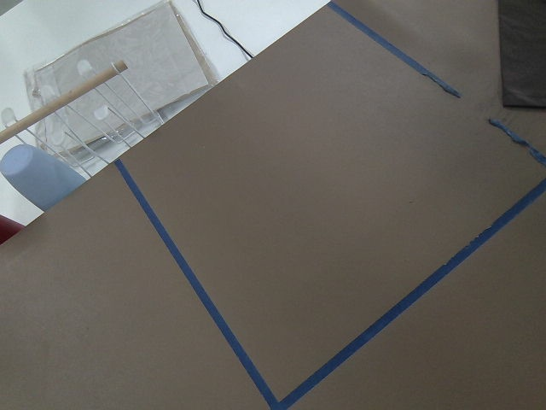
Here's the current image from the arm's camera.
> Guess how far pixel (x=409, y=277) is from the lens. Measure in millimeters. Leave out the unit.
432
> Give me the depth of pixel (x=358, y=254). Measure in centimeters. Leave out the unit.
45.4
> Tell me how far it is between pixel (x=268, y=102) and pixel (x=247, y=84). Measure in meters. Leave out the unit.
0.048
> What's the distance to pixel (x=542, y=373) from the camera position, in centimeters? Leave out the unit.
37.4
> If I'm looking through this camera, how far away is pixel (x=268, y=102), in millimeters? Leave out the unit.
563
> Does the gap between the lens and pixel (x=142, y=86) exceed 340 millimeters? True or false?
true
